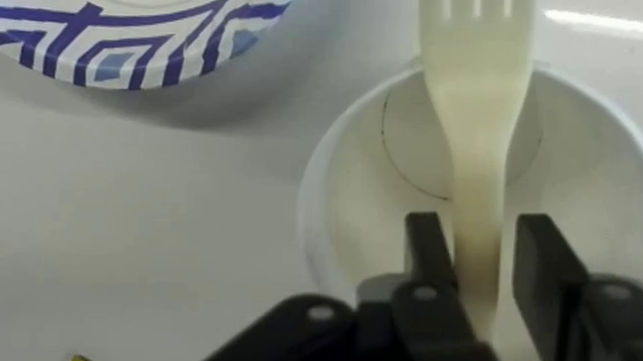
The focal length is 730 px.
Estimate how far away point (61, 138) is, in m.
0.30
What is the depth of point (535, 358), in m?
0.19
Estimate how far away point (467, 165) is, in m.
0.15
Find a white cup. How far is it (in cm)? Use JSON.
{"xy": [599, 147], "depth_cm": 18.2}
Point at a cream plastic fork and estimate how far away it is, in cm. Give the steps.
Location: (476, 28)
Endpoints: (429, 94), (525, 94)
Apparent size = 525 - 429 = 96 px
Physical size ≈ 2.0 cm
Depth = focal length * physical size / apparent size = 730 * 2.0 / 96 = 15.2 cm
